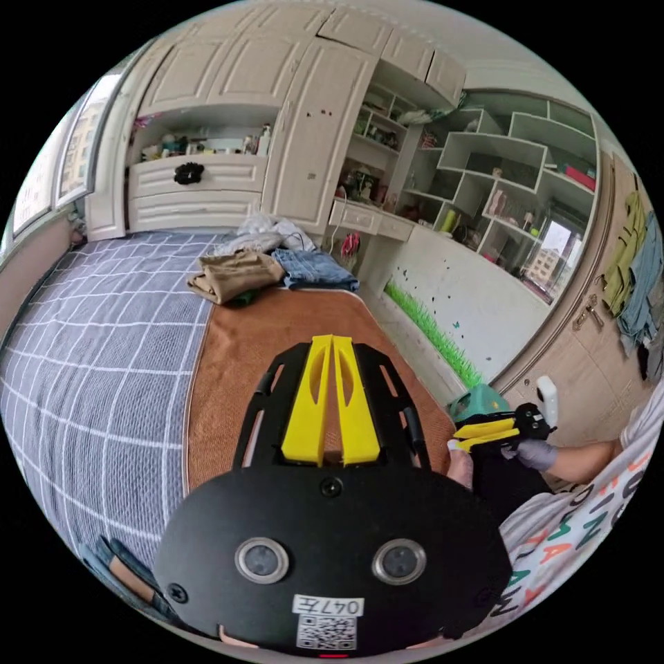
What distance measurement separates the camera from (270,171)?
1.716m

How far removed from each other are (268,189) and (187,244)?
3.752 feet

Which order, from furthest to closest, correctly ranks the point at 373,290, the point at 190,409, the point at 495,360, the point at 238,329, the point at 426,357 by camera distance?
the point at 373,290, the point at 426,357, the point at 495,360, the point at 238,329, the point at 190,409

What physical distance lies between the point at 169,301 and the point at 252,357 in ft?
2.589

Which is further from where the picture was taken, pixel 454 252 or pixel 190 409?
pixel 454 252

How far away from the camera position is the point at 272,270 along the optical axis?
1391 millimetres

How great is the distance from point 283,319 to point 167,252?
65.71 inches

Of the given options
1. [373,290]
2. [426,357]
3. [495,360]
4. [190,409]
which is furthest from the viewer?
[373,290]

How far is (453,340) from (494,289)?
36.54 inches

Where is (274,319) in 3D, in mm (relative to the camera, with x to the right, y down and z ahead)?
(-362, -120, 1168)

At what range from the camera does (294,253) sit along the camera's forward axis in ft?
5.588

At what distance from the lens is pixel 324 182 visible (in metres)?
2.026

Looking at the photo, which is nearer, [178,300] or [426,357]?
[178,300]

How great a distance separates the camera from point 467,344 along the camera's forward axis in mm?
2274

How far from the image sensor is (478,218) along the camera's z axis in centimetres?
231.4

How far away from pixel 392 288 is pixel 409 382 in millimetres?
2894

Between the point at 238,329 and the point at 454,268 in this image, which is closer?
the point at 238,329

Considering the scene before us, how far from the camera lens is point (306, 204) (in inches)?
85.26

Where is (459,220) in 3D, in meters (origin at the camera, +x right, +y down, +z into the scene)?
(2.051, -1.925, 2.433)

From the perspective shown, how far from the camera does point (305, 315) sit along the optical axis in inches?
49.88

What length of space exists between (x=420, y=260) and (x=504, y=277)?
1.431m

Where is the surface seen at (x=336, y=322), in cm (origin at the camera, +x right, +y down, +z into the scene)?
(2.0, -10.7, 130.1)

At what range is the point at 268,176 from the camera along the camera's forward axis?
5.716 ft
